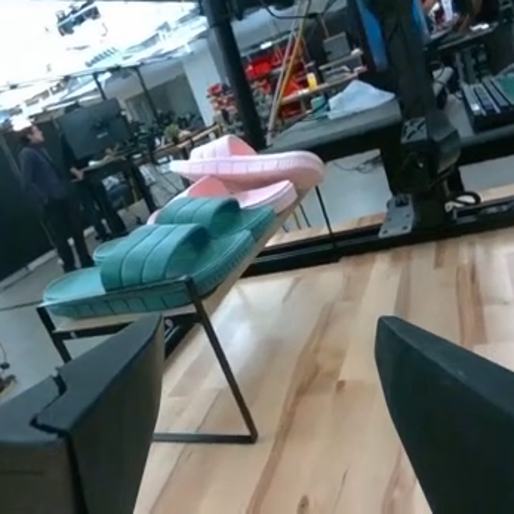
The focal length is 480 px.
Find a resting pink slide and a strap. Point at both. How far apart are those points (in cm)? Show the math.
Resting pink slide: pixel (225, 159), depth ≈ 69.4 cm
Strap: pixel (153, 257), depth ≈ 45.9 cm
Offset in the image plane ≈ 15.5 cm
Depth offset = 69.4 − 45.9 = 23.5 cm
Total distance = √(offset in the image plane² + depth offset²) = √(15.5² + 23.5²) = 28.2 cm
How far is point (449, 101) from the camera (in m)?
1.271
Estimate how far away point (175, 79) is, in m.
5.035
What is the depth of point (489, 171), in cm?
91.9
